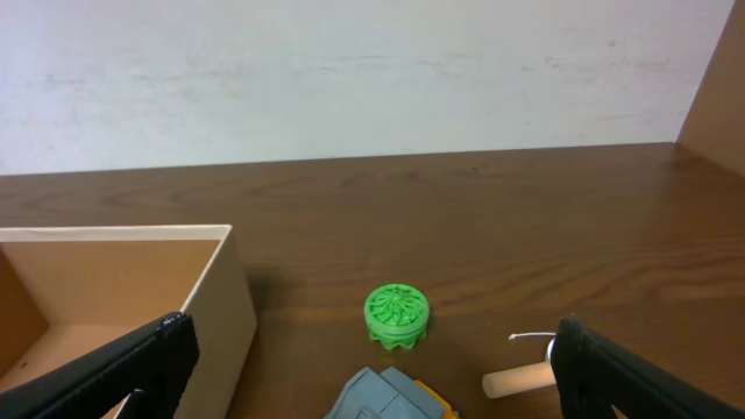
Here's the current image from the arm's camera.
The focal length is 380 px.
**Nudge the wooden handle at <524, 378> a little rightward in the picture: are the green ribbed disc at <397, 306> and the wooden handle at <524, 378> then closer together or further apart?**
Further apart.

**After mirroring the image left-to-right, is the wooden handle at <524, 378> on the right or left side?**
Left.

